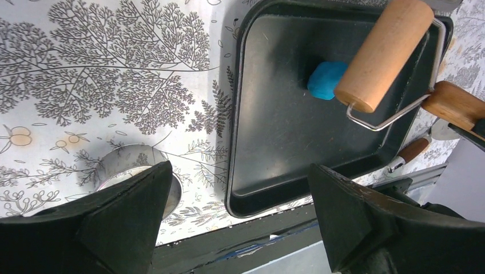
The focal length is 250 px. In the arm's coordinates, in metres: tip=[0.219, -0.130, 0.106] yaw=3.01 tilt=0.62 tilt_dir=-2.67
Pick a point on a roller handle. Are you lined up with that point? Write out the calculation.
Roller handle: pixel (452, 104)
Where the gripper would land if it went straight down: (186, 111)
Error right in the image ≈ 0.190 m
Error up in the image ≈ 0.014 m
Image right, in the arm's axes = (cos(yaw), sin(yaw)) = (cos(3.01), sin(3.01)) = (-0.991, 0.131)
Image up, in the arm's axes = (-sin(yaw), cos(yaw)) = (-0.131, -0.991)
Move = error right × image right + error up × image up = 0.190 × (-0.991, 0.131) + 0.014 × (-0.131, -0.991) = (-0.190, 0.011) m
Goal = tip + move = (0.219, -0.130) + (-0.190, 0.011) = (0.029, -0.119) m
Length of the move = √((-0.190)² + 0.011²) = 0.190 m
Lined up (within 0.02 m)? 0.190 ≥ 0.02, so no
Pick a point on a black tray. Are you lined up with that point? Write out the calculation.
Black tray: pixel (295, 131)
Where the gripper would land if it went straight down: (186, 111)
Error right in the image ≈ 0.133 m
Error up in the image ≈ -0.057 m
Image right, in the arm's axes = (cos(yaw), sin(yaw)) = (cos(3.01), sin(3.01)) = (-0.991, 0.131)
Image up, in the arm's axes = (-sin(yaw), cos(yaw)) = (-0.131, -0.991)
Move = error right × image right + error up × image up = 0.133 × (-0.991, 0.131) + (-0.057) × (-0.131, -0.991) = (-0.124, 0.074) m
Goal = tip + move = (0.219, -0.130) + (-0.124, 0.074) = (0.095, -0.056) m
Length of the move = √((-0.124)² + 0.074²) = 0.144 m
Lined up (within 0.02 m)? 0.144 ≥ 0.02, so no
